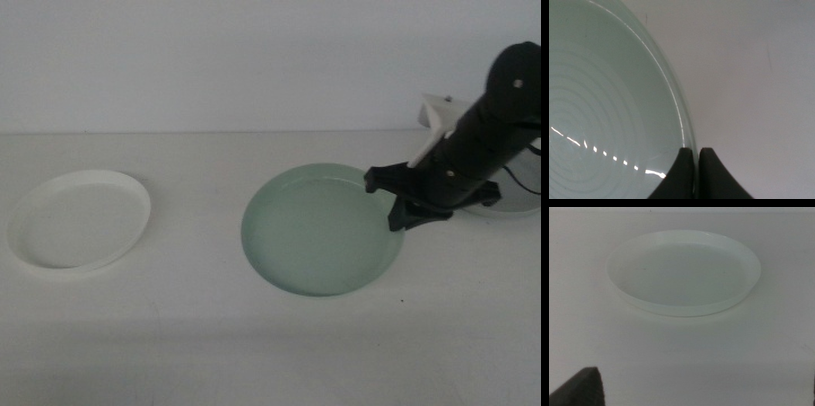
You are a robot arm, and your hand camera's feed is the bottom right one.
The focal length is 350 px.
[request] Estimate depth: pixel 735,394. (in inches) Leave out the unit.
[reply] 11.4
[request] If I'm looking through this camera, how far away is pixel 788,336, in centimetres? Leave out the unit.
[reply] 34.4
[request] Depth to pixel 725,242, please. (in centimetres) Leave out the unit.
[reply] 48.1
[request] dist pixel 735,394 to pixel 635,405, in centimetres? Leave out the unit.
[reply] 8.2
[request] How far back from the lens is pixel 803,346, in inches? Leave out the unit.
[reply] 13.1
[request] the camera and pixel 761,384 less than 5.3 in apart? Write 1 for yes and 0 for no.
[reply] 0
